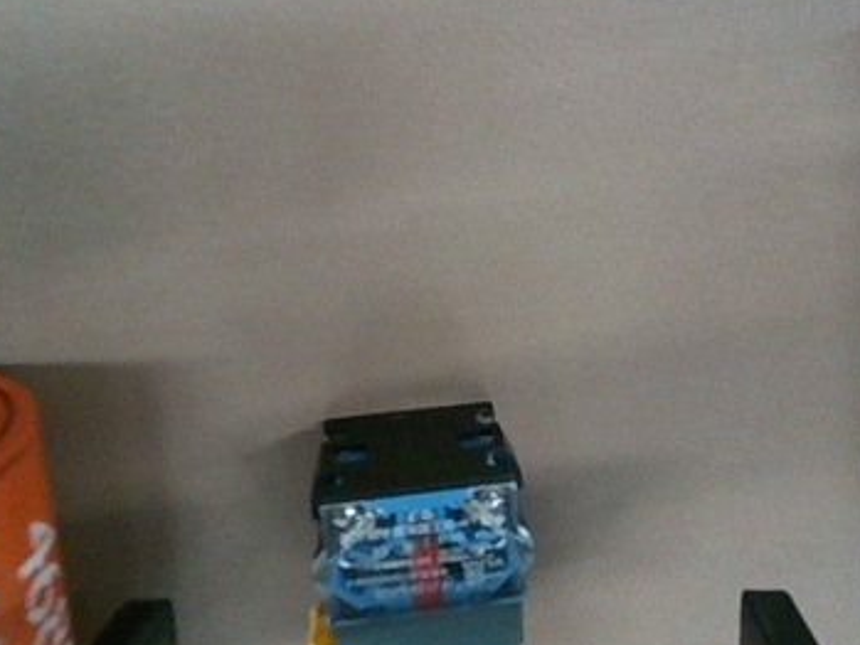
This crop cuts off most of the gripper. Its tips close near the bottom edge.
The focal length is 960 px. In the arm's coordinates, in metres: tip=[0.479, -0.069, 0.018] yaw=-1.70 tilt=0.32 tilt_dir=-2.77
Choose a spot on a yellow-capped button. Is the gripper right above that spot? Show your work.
Yellow-capped button: pixel (425, 599)
Where the gripper would land: (464, 608)
Offset right in the image ≈ -0.006 m
Offset up in the image ≈ 0.003 m
Image right, in the arm's axes = (cos(yaw), sin(yaw)) = (cos(-1.70), sin(-1.70)) = (-0.129, -0.992)
Image up, in the arm's axes = (-sin(yaw), cos(yaw)) = (0.992, -0.129)
Move = offset right · image right + offset up · image up = -0.006 · (-0.129, -0.992) + 0.003 · (0.992, -0.129) = (0.004, 0.006) m
Goal = tip + move = (0.479, -0.069) + (0.004, 0.006) = (0.483, -0.063) m
Distance to move = √(0.004² + 0.006²) = 0.007 m
Lined up (within 0.02 m)? 0.007 < 0.02, so yes
